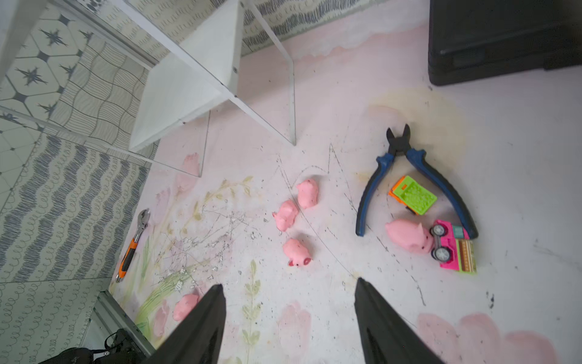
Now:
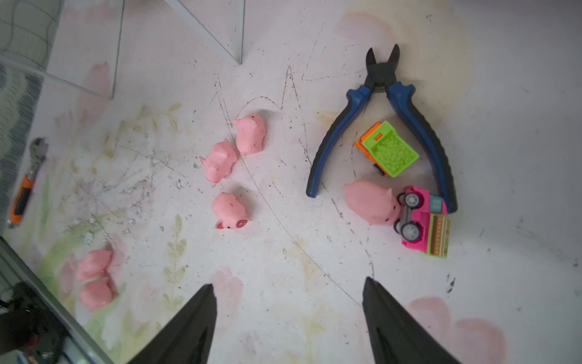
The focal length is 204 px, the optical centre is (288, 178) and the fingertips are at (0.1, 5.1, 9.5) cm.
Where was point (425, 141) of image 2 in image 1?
[441, 187]
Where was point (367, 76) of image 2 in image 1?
[389, 146]
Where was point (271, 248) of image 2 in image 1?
[332, 282]
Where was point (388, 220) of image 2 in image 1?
[424, 247]
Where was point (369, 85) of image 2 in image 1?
[391, 152]
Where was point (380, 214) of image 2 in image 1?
[416, 242]
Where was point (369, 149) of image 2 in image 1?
[399, 196]
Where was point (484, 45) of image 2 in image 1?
[471, 118]
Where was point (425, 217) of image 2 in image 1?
[452, 242]
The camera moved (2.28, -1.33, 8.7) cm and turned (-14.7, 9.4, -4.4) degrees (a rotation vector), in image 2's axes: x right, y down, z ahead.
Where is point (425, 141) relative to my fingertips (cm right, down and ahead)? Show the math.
Match in image 1: (441, 187)
Lens distortion: small
Corrected for the turn = (441, 187) rotated by (14.7, -9.4, 4.4) degrees = (397, 145)
Disparity in x = 397 - 425 = -28 px
Pixels from centre = 397 - 288 = 109 px
Depth = (focal length × move right - pixels from centre × move ahead) / disparity = (204 × 2.28 - 109 × 8.7) / (-28) = (465.12 - 948.3) / (-28) = -483.18 / (-28) = 17.3 cm
Right of the camera ≈ 11.7 cm
Down from the camera ≈ -2.9 cm
Offset = (right, down, depth) - fingertips = (11.7, -2.9, 17.3) - (0.1, 5.1, 9.5) = (11.6, -8.0, 7.8) cm
Would closing now pinch that exact spot? no
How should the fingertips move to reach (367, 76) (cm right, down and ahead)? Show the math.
Match in image 1: (389, 146)
Lens distortion: small, but non-square pixels can throw off triangulation
Depth ≈ 19.2 cm
Right of the camera ≈ 7.5 cm
Down from the camera ≈ -8.9 cm
Offset = (right, down, depth) - fingertips = (7.5, -8.9, 19.2) - (0.1, 5.1, 9.5) = (7.4, -14.0, 9.7) cm
Would closing now pinch that exact spot? no
